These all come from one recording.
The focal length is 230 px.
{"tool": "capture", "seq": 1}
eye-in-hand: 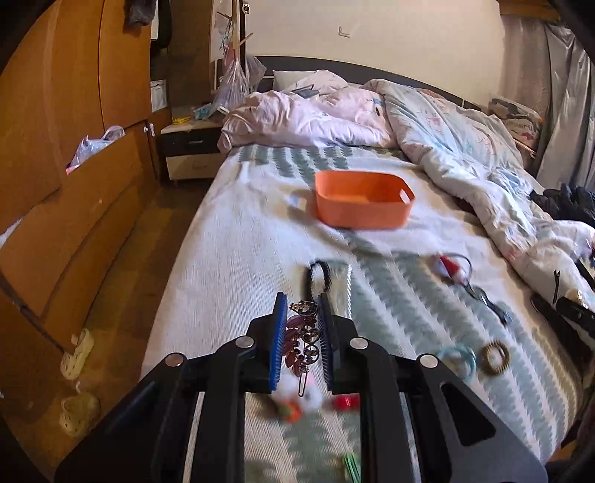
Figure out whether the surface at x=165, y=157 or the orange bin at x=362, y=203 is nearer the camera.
Of the orange bin at x=362, y=203 and the surface at x=165, y=157, the shallower in depth is the orange bin at x=362, y=203.
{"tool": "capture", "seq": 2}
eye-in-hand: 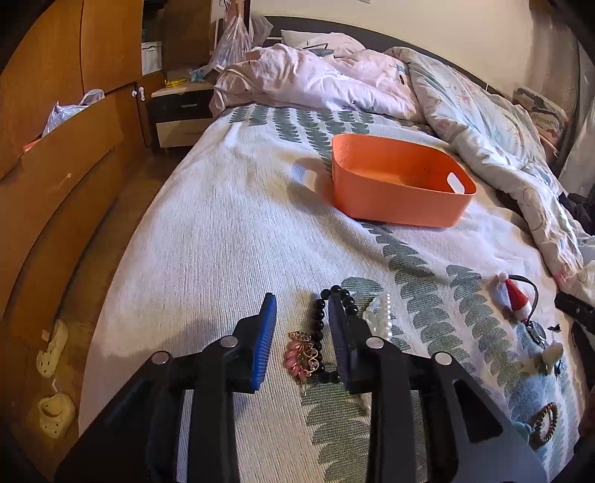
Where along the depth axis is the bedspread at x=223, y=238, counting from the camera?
The bedspread at x=223, y=238 is at a depth of 22.6 cm.
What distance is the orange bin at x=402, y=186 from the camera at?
The depth of the orange bin at x=402, y=186 is 22.3 cm.
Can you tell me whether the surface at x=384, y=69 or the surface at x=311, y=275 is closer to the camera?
Measured from the camera, the closer of the surface at x=384, y=69 and the surface at x=311, y=275 is the surface at x=311, y=275.
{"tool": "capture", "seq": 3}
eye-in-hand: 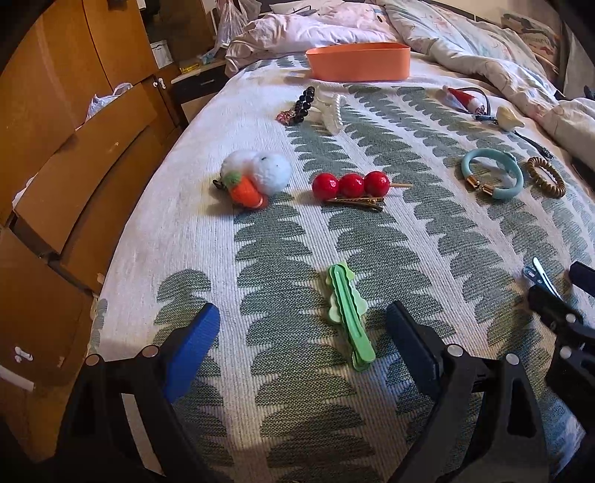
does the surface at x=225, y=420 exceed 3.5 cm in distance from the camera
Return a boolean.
true
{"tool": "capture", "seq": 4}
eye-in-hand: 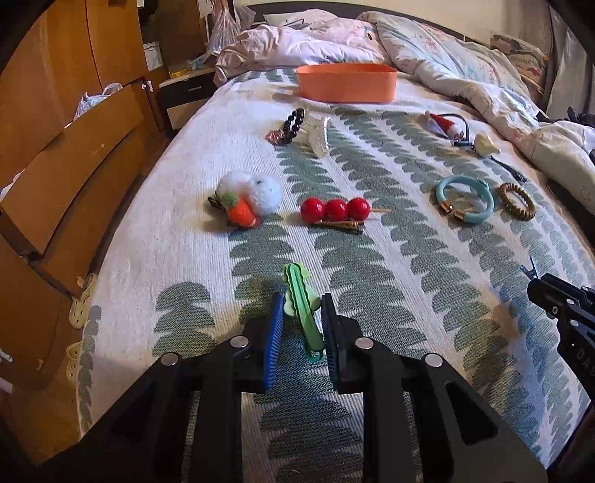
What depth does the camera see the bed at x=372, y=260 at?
The estimated depth of the bed at x=372, y=260 from the camera is 16.0 cm.
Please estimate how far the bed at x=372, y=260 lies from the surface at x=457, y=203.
The distance from the bed at x=372, y=260 to the surface at x=457, y=203 is 12.2 cm.
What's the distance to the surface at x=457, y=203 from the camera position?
The distance from the camera to the surface at x=457, y=203 comes out to 18.9 cm.
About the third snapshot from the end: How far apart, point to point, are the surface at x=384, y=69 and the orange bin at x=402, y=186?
Going straight from the surface at x=384, y=69 to the orange bin at x=402, y=186 covers 79.2 cm.
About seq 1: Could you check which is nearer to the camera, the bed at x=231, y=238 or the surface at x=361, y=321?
Between the bed at x=231, y=238 and the surface at x=361, y=321, the one that comes first in depth is the surface at x=361, y=321.
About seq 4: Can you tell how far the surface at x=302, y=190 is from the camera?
The range from the camera to the surface at x=302, y=190 is 20.8 cm.
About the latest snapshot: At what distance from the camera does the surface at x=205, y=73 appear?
From the look of it, the surface at x=205, y=73 is 102.5 cm from the camera.
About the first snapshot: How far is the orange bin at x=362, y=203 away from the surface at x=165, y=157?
A string stretched from the orange bin at x=362, y=203 to the surface at x=165, y=157 would measure 144.3 cm.
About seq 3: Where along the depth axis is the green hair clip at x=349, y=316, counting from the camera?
From where the picture was taken, the green hair clip at x=349, y=316 is about 10.6 cm away.
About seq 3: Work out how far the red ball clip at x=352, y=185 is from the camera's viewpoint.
The camera is separated from the red ball clip at x=352, y=185 by 15.0 cm.
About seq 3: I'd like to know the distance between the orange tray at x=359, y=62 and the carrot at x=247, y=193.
Taking depth into account, the orange tray at x=359, y=62 and the carrot at x=247, y=193 are 34.9 cm apart.
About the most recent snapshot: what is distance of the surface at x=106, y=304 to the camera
The surface at x=106, y=304 appears at a camera distance of 14.6 cm.
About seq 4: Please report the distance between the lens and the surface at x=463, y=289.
Along the camera's viewing axis, the surface at x=463, y=289 is 13.8 cm out.
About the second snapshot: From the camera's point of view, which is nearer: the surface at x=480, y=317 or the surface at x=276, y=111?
Of the surface at x=480, y=317 and the surface at x=276, y=111, the one in front from the camera's view is the surface at x=480, y=317.
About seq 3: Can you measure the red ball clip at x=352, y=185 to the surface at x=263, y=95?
The straight-line distance between the red ball clip at x=352, y=185 and the surface at x=263, y=95 is 28.9 cm.
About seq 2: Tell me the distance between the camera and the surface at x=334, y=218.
The distance between the lens and the surface at x=334, y=218 is 26.1 cm.
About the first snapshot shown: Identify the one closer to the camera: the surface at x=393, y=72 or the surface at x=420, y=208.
Between the surface at x=393, y=72 and the surface at x=420, y=208, the one more in the foreground is the surface at x=420, y=208.
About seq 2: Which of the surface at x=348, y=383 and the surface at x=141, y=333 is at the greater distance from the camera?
Comparing how far the surface at x=348, y=383 and the surface at x=141, y=333 are from the camera, the farther is the surface at x=141, y=333.
